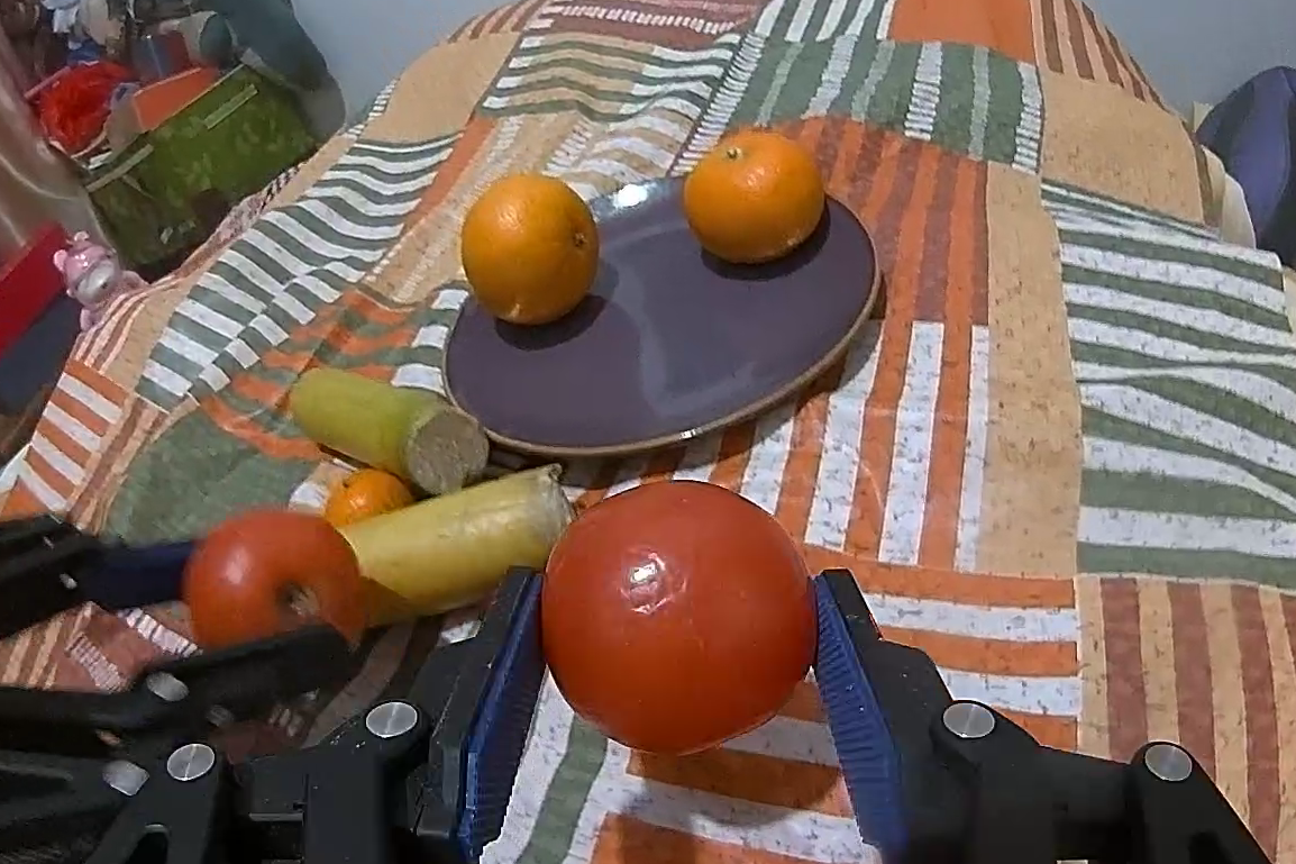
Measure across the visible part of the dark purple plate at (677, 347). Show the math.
True span ≈ 19.3 cm
Edges: (445, 380), (871, 243)
Apparent span = sqrt((871 - 445)^2 + (380 - 243)^2) = 447 px
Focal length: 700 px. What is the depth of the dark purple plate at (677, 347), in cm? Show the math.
Depth = focal length * true span / apparent span = 700 * 19.3 / 447 = 30.2 cm
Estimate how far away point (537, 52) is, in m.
0.501
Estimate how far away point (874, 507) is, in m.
0.217
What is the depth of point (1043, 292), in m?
0.262
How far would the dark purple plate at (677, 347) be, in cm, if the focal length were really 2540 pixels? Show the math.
Depth = focal length * true span / apparent span = 2540 * 19.3 / 447 = 109.7 cm
